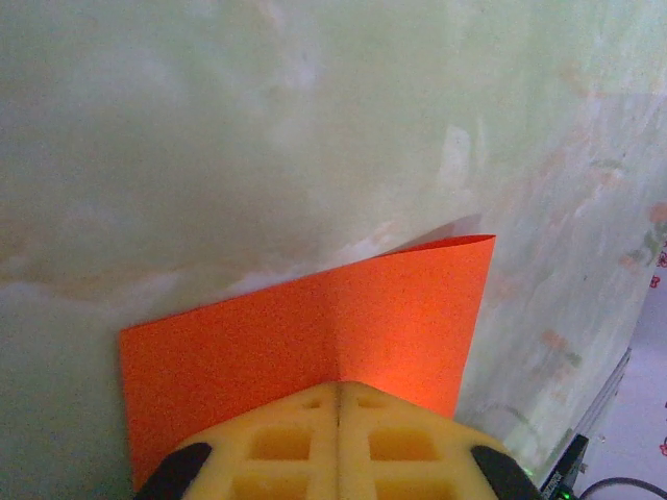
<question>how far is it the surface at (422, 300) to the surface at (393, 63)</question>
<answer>2.2 inches</answer>
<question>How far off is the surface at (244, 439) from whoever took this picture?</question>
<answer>2.6 inches</answer>
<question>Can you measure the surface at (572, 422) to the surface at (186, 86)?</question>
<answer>17.7 inches</answer>
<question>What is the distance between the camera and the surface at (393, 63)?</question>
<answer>3.0 inches</answer>
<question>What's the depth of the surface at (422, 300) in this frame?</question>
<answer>4.1 inches</answer>
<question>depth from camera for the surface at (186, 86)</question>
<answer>2.0 inches</answer>
